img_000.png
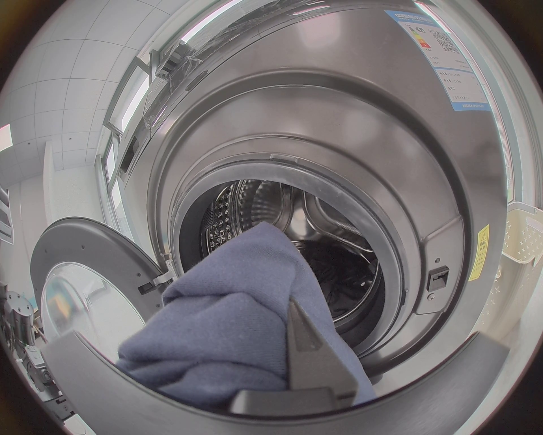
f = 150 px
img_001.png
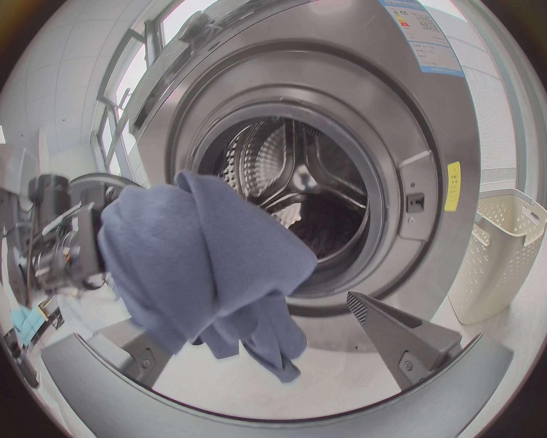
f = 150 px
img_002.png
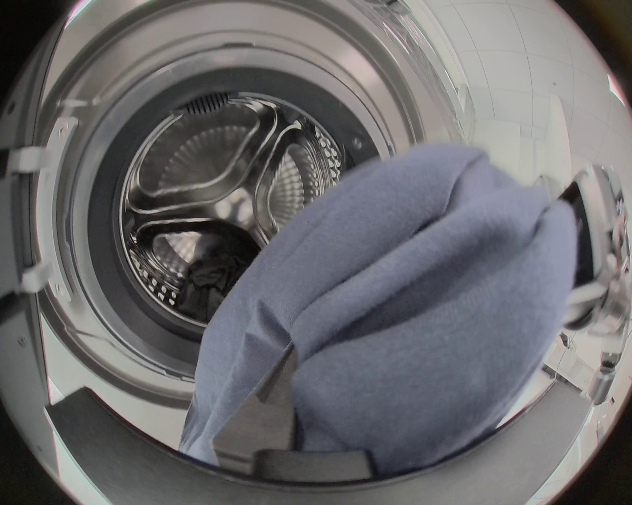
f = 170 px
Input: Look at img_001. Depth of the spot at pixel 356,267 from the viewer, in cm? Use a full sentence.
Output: The spot at pixel 356,267 lies at roughly 19.3 centimeters from the camera.
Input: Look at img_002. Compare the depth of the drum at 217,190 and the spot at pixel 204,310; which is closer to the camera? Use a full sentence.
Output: Checking the drum at 217,190 against the spot at pixel 204,310, the one with less depth is the spot at pixel 204,310.
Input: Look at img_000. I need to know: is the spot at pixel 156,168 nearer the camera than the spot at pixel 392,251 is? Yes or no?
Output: no
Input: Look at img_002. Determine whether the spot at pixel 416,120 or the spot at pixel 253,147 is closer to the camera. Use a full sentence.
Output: Comparing the spot at pixel 416,120 with the spot at pixel 253,147, the nearer to the camera is the spot at pixel 416,120.
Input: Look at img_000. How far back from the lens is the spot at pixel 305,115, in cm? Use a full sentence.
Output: The scene depth at the spot at pixel 305,115 is 9.8 centimeters.
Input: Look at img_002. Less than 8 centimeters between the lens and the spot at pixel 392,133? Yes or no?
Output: no
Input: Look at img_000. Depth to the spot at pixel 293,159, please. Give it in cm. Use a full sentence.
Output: Along the camera's viewing axis, the spot at pixel 293,159 is 11.1 centimeters out.
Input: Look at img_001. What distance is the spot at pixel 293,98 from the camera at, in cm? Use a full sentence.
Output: From the lens, the spot at pixel 293,98 is about 13.3 centimeters away.
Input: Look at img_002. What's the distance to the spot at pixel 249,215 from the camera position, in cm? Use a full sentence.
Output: The distance between the lens and the spot at pixel 249,215 is 38.4 centimeters.
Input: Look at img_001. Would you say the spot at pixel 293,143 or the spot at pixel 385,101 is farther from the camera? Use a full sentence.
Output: When the spot at pixel 293,143 and the spot at pixel 385,101 are compared by camera distance, the farther is the spot at pixel 293,143.
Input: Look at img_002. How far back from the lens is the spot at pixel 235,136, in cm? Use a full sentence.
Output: From where the picture was taken, the spot at pixel 235,136 is about 30.3 centimeters away.
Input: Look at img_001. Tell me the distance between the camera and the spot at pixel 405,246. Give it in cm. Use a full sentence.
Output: The range from the camera to the spot at pixel 405,246 is 15.2 centimeters.
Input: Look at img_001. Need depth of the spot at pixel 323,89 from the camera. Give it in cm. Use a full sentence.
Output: The picture puts the spot at pixel 323,89 at a depth of 11.8 centimeters.
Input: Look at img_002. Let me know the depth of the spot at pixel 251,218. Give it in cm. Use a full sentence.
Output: The spot at pixel 251,218 lies at roughly 38.8 centimeters from the camera.
